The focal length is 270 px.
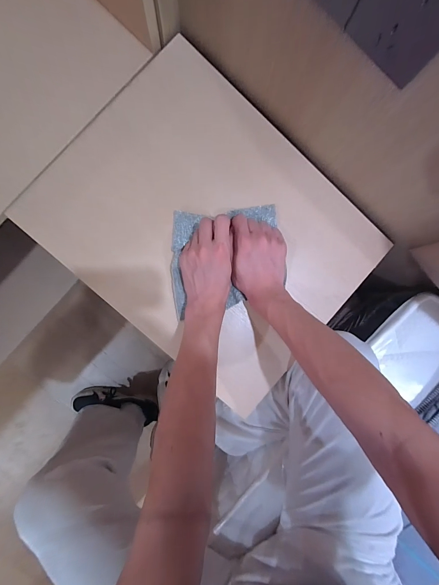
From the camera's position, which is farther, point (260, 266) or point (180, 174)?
point (180, 174)

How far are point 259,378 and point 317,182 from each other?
348 millimetres

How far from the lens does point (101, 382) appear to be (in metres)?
0.93

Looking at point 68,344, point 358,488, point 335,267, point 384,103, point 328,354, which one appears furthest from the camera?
point 68,344

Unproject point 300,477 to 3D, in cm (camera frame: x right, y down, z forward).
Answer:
(13.1, 29.8, 42.0)

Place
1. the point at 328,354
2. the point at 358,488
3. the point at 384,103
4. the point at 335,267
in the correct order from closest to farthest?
1. the point at 328,354
2. the point at 384,103
3. the point at 358,488
4. the point at 335,267

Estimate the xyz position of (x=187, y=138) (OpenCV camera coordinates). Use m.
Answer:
(-0.053, -0.256, 0.480)

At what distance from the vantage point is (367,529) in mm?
367

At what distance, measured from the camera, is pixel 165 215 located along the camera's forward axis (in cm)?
46.1

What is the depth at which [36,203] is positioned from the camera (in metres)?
0.46

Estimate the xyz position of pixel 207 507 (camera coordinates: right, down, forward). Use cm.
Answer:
(-1.2, 21.4, 25.9)

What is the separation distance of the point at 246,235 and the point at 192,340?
0.17m

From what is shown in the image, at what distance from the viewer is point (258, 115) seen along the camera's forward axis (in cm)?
47.9

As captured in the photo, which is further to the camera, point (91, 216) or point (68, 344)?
point (68, 344)

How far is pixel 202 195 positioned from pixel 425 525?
47.8 cm

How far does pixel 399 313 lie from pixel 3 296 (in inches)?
42.69

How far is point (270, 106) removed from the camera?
0.47 m

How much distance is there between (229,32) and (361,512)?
2.339ft

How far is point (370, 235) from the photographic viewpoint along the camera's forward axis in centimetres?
47.7

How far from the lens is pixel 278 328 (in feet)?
1.21

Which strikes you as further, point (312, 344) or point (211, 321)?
point (211, 321)

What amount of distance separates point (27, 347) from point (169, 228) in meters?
0.75

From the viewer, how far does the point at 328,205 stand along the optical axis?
18.81 inches
